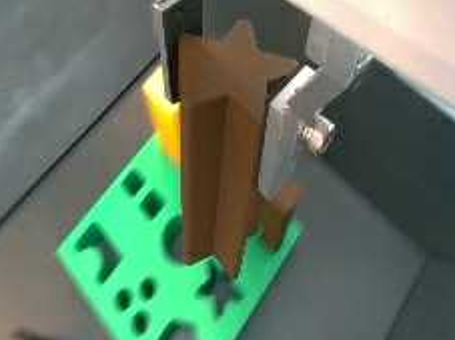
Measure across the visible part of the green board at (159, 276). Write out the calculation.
True size ≈ 23.7 cm
Opposite edges: (78, 226), (241, 327)
Apparent size = √((241 - 78)² + (327 - 226)²) = 192 px
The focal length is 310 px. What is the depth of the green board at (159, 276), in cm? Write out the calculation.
Depth = focal length · true size / apparent size = 310 · 23.7 / 192 = 38.3 cm
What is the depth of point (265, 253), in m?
0.395
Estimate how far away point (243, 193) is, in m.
0.146
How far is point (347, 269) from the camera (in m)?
0.431
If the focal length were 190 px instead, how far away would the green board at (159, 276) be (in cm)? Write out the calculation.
Depth = focal length · true size / apparent size = 190 · 23.7 / 192 = 23.5 cm
